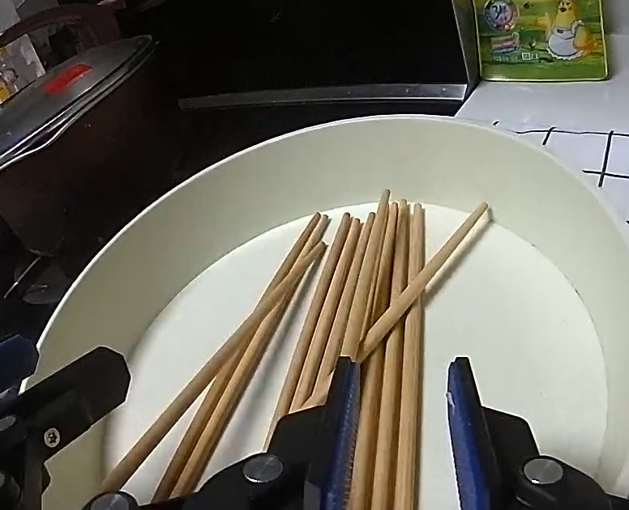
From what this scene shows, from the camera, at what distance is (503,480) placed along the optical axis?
7.5 cm

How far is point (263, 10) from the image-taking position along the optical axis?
51.3 centimetres

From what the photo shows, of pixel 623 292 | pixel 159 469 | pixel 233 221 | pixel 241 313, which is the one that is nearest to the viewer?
pixel 623 292

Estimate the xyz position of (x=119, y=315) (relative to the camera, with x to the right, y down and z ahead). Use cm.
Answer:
(-12.3, 3.6, 29.3)

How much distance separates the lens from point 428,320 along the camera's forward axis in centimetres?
23.9

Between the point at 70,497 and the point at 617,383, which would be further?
the point at 70,497

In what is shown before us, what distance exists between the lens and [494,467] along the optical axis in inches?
3.05

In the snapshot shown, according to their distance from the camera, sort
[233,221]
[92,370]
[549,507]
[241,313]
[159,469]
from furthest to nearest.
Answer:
1. [233,221]
2. [241,313]
3. [159,469]
4. [92,370]
5. [549,507]

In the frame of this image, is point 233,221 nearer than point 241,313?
No

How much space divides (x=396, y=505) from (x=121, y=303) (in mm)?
204

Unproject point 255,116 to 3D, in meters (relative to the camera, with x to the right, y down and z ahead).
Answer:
(-0.074, -0.166, 0.587)

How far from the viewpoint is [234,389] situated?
24.3 cm

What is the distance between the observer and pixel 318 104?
55.1 cm

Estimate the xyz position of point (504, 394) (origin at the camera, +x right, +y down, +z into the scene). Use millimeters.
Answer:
(79, 60, 194)

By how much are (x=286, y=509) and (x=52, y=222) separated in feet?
1.089

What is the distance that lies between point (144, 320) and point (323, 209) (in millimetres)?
138

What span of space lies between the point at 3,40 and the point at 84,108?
116 millimetres

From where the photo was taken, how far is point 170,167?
37.7cm

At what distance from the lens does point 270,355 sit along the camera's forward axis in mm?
259

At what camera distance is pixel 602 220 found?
17.3 cm

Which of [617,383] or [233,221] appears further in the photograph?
[233,221]

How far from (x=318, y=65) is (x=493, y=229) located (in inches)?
13.53

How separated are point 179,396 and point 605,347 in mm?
207
